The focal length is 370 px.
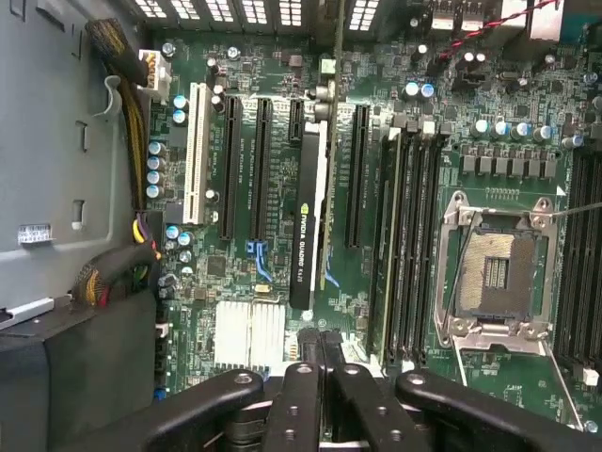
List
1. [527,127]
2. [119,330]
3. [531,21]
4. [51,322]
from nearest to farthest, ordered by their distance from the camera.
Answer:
[51,322] < [119,330] < [531,21] < [527,127]

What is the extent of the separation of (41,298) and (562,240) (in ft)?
0.975

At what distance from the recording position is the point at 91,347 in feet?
0.511

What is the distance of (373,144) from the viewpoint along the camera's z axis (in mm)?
238

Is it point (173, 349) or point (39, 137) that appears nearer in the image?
point (39, 137)

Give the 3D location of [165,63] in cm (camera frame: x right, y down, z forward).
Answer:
(-8.3, -10.3, 22.6)

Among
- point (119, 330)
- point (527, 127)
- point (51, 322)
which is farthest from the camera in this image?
point (527, 127)

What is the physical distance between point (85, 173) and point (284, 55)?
0.453 ft

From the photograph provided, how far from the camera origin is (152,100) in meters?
0.234

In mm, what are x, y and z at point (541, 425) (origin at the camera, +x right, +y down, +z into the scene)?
(53, 43, 80)

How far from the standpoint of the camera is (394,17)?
0.736 ft

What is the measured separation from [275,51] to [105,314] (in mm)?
182

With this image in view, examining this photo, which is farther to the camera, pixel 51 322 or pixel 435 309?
pixel 435 309

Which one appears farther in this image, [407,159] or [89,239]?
[407,159]

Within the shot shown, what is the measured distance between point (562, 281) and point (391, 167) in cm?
13.9

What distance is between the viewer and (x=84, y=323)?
152mm

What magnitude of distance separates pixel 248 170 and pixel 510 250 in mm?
177

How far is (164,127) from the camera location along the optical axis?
0.782 feet

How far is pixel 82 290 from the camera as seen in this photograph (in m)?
0.174

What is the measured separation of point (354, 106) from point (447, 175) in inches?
2.94

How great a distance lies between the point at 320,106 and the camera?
18.1 cm

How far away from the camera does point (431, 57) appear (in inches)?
9.24

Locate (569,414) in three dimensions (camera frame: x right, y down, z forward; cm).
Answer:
(18.1, 12.4, 24.6)
